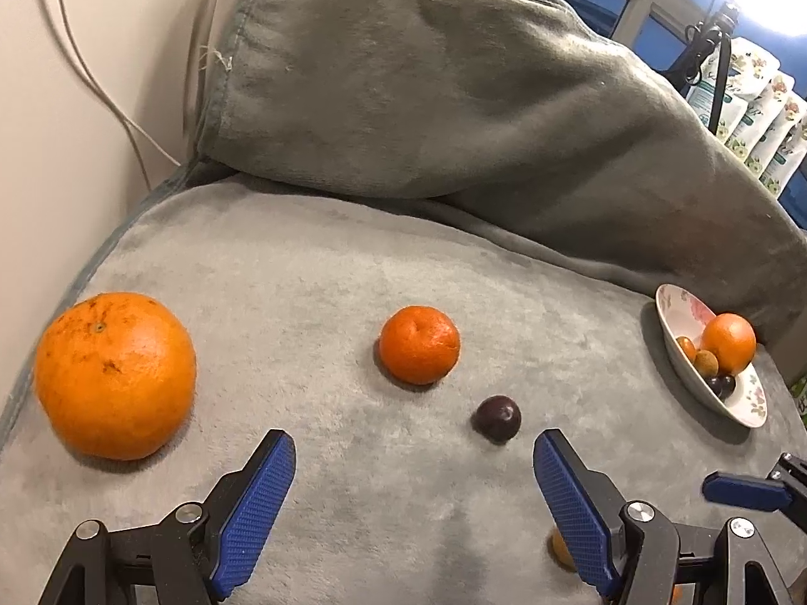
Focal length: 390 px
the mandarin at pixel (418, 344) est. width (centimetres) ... 4
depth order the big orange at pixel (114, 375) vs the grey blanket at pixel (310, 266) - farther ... grey blanket
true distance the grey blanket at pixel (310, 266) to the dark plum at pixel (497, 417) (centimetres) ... 14
